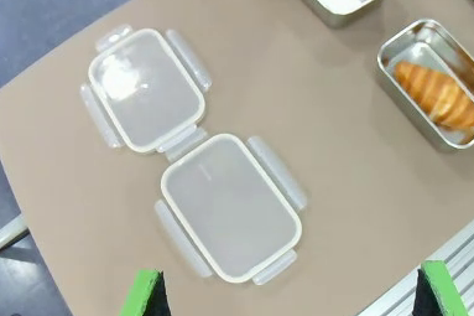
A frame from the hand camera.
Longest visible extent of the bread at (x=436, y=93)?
0.130m.
